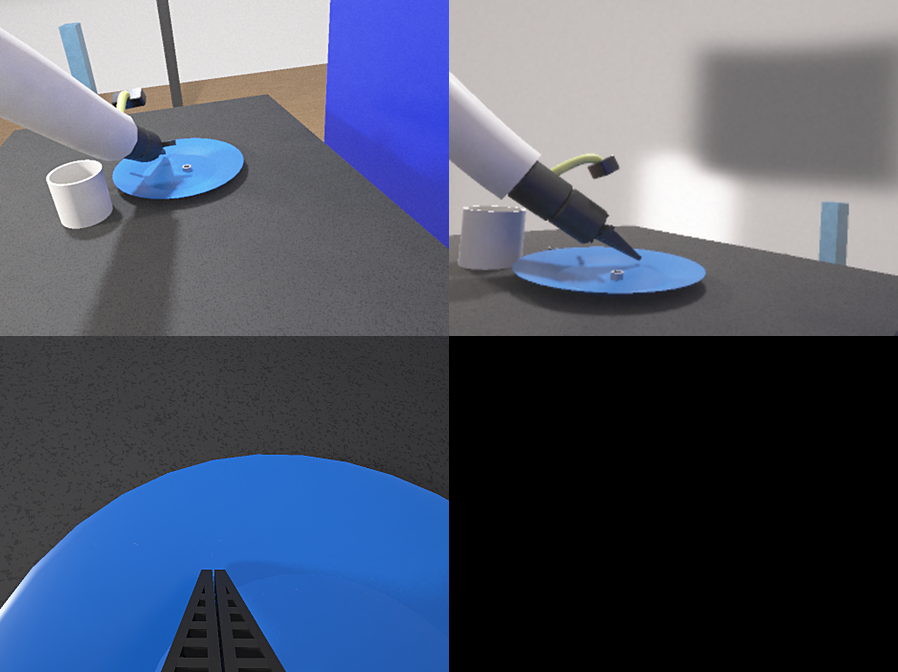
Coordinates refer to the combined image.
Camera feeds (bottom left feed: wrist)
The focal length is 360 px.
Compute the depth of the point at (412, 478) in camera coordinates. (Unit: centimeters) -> 20.9 centimeters.
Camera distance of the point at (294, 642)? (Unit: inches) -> 5.4 inches.
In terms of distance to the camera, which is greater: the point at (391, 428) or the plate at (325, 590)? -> The point at (391, 428).
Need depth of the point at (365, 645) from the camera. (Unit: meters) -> 0.143 meters.
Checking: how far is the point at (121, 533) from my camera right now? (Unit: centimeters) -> 13.2 centimeters.
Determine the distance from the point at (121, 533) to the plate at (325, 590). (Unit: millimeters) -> 87 millimeters.
